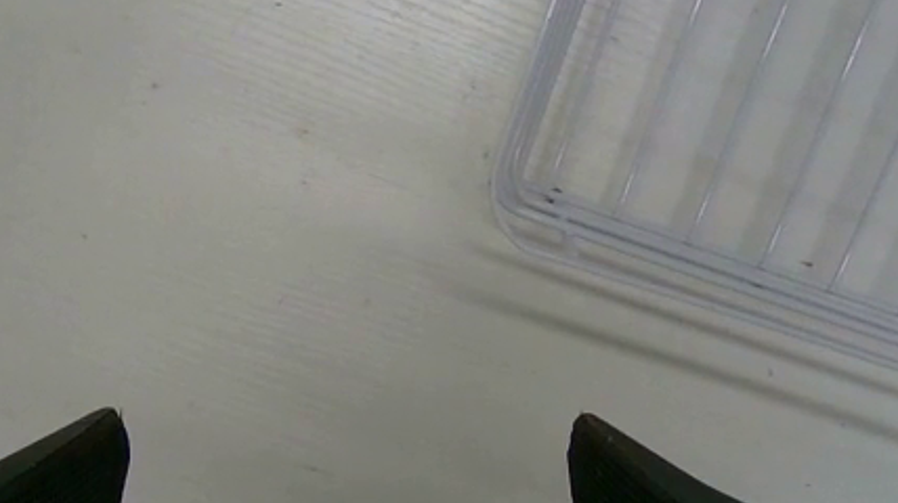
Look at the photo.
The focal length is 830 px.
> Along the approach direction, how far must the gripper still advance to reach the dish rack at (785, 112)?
7.9 in.
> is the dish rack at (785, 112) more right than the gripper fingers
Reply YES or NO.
YES
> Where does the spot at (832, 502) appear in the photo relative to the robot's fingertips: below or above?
Below.
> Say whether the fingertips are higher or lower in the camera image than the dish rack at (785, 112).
Lower.
